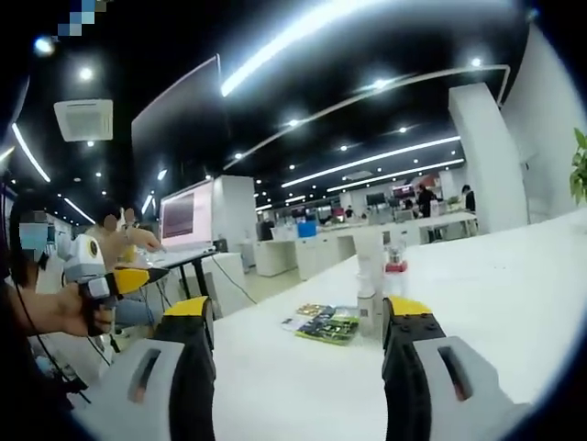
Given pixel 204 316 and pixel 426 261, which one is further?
pixel 426 261

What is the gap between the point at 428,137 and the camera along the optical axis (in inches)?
134.18

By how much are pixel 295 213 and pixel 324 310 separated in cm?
493.3

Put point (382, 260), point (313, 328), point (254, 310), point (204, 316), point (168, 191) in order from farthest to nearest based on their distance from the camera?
1. point (168, 191)
2. point (254, 310)
3. point (313, 328)
4. point (382, 260)
5. point (204, 316)

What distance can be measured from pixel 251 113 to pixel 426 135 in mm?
3662

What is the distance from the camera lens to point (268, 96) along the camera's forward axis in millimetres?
2404

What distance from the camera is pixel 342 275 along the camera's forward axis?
2.409 feet

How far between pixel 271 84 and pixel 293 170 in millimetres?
3218

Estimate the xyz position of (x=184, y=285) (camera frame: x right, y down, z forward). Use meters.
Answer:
(-0.923, 0.569, 1.328)

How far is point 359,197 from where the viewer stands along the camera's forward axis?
529.9cm

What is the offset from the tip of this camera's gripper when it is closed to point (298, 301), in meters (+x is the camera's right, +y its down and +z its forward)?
(-0.008, 0.196, 0.402)

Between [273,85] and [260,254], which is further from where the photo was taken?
[260,254]

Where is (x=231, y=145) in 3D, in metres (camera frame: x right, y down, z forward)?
(-1.378, -1.474, 3.727)

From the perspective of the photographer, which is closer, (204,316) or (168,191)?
(204,316)

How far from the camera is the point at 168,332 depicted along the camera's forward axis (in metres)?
0.062

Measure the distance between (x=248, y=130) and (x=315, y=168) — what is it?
95.41 inches

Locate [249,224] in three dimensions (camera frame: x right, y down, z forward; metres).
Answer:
(-1.202, 0.220, 4.834)

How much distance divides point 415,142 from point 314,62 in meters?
3.244

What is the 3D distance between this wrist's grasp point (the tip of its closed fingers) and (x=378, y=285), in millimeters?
226

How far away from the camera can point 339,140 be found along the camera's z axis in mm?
3887

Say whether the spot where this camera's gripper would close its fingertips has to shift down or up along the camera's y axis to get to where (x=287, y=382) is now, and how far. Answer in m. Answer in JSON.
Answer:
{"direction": "down", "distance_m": 0.182}

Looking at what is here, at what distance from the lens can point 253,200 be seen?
5110 millimetres

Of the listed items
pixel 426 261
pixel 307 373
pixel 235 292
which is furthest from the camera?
pixel 235 292

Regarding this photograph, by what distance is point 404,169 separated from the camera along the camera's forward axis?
479.4 centimetres

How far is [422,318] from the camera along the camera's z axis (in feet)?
0.238

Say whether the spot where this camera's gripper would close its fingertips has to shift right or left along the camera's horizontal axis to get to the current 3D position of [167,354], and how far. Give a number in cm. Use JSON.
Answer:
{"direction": "left", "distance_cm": 6.2}

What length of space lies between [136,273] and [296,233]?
309.9 centimetres
